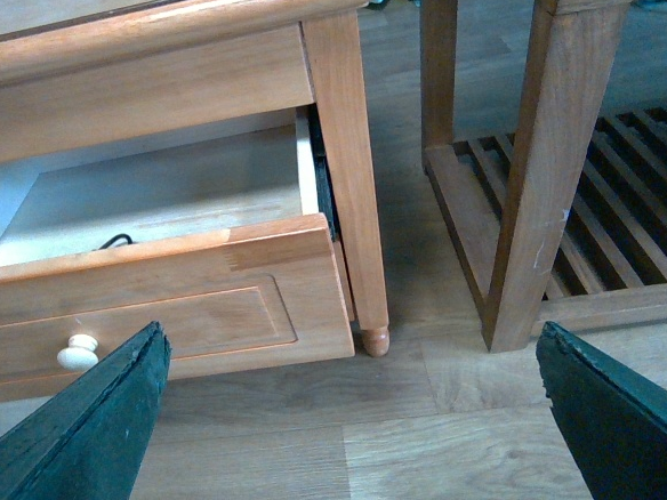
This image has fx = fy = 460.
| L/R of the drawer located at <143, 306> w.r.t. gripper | Left. |
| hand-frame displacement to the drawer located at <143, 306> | Left 11.3 cm, then down 12.0 cm, then forward 15.4 cm. |
